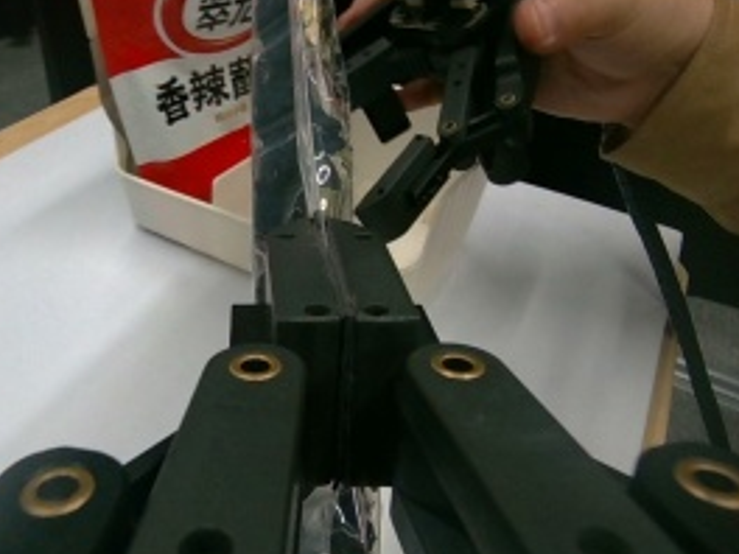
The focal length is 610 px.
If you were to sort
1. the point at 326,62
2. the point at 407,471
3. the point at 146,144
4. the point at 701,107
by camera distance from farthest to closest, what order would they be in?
1. the point at 146,144
2. the point at 701,107
3. the point at 326,62
4. the point at 407,471

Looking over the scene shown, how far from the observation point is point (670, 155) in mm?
306

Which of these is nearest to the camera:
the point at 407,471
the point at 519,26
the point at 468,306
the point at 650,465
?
the point at 650,465

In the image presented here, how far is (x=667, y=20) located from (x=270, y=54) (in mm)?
201

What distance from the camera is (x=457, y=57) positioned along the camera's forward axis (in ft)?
0.860

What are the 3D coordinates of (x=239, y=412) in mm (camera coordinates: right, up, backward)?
(-15, -15, -66)

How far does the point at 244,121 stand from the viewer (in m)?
0.420

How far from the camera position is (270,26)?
138mm

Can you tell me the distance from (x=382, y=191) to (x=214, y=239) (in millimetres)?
182

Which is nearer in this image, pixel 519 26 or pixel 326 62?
pixel 326 62

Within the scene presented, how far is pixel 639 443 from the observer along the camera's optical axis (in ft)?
1.107

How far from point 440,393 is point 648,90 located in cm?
26.6

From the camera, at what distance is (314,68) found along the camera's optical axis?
0.432ft

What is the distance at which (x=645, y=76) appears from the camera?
28.8cm

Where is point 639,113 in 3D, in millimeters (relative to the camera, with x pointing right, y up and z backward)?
(122, 75, -301)

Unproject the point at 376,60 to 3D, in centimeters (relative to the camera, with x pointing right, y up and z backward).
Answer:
(0.2, 9.9, -28.4)

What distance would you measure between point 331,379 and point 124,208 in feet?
1.323

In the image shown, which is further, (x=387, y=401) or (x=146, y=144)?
(x=146, y=144)

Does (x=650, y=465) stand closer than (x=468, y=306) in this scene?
Yes

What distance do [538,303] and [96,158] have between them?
369 mm

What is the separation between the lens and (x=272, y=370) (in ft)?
0.245

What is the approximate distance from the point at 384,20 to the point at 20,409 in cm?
26.7

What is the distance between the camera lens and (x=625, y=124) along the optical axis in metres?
0.308
